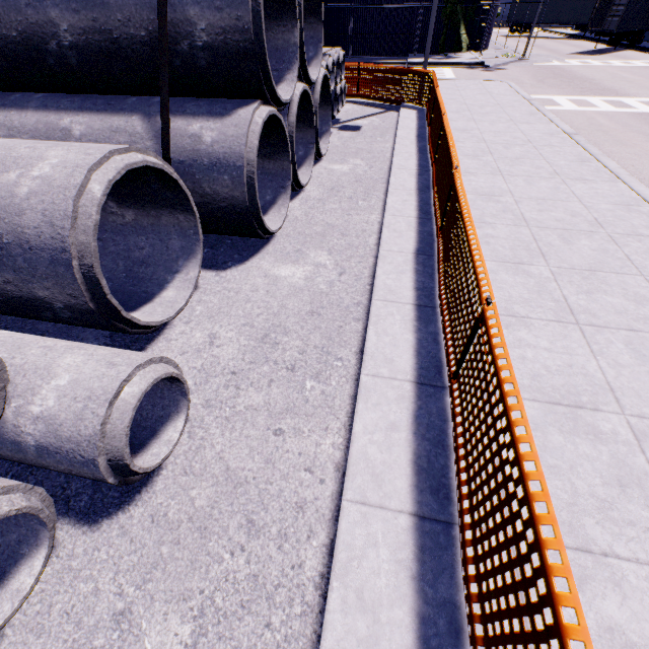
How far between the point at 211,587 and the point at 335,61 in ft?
45.4

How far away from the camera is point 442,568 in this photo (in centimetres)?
225

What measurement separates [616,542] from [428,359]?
6.45 ft

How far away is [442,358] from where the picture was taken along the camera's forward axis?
359 cm

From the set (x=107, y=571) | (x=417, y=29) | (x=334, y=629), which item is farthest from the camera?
(x=417, y=29)

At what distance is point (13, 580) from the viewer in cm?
229

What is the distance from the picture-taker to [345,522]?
245 centimetres

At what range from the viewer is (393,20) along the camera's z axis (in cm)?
2520

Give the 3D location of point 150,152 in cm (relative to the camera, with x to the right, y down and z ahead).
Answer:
(-193, -191, 361)

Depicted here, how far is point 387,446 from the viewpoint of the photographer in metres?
2.88

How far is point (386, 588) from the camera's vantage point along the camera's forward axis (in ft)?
7.13

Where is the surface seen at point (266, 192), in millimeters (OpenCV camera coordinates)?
(-1142, -2592, 6355)

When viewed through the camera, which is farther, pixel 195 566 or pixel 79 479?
pixel 79 479

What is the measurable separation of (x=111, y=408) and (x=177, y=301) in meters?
2.36

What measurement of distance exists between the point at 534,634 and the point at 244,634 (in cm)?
173

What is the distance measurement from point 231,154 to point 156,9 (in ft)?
6.61

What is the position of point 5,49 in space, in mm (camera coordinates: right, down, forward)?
(-4833, -4173, 4918)

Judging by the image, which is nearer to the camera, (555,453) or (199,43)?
(555,453)

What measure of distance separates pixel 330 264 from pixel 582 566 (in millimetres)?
4298

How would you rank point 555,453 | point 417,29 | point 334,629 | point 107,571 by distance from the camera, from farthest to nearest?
point 417,29, point 555,453, point 107,571, point 334,629

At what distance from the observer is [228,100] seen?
4.75 metres

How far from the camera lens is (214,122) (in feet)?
14.8

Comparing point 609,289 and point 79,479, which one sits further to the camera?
point 609,289
